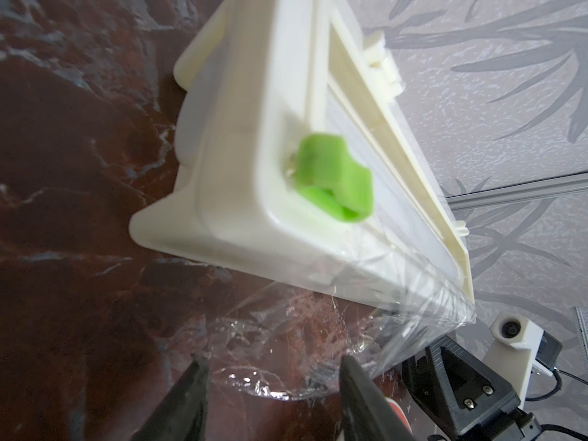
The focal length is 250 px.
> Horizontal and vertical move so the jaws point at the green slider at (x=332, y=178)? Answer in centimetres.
Translate 1.1 cm right and 7.4 cm up.
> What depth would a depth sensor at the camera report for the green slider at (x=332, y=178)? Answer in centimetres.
I'd estimate 4.7 cm.
